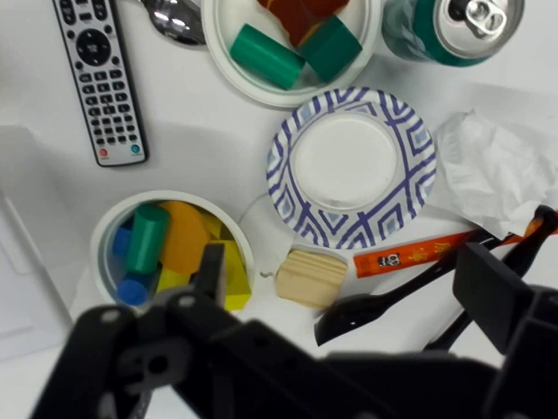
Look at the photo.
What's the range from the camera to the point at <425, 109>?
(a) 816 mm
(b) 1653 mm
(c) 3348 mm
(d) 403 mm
d
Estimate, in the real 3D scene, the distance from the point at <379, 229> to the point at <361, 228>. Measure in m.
0.017 m
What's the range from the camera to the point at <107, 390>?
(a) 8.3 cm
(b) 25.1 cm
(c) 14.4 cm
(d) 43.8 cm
a
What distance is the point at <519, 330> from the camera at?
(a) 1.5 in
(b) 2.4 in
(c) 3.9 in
c
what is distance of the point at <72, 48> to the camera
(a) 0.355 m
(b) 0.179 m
a
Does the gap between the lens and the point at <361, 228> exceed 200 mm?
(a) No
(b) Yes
b
